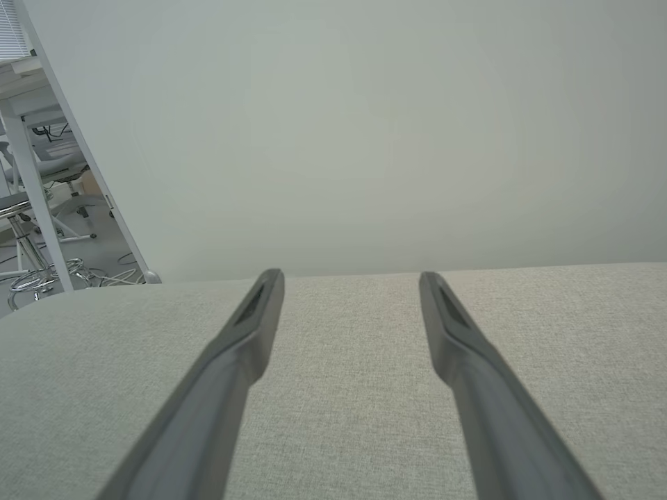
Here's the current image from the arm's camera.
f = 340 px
Q1. point (176, 60) further from lens than point (38, 369)
Return a boolean.
A1. true

Q2. From where this photo was taken, how far away is point (71, 433) (mm)?
A2. about 288 mm

Q3. what depth is point (454, 171) at
(Unit: mm)
A3. about 557 mm

Q4. Please tell me whether point (55, 305) or point (11, 182) is farther from the camera.
A4. point (11, 182)

Q5. Say the depth of point (409, 17). (Unit: mm)
A5. about 472 mm

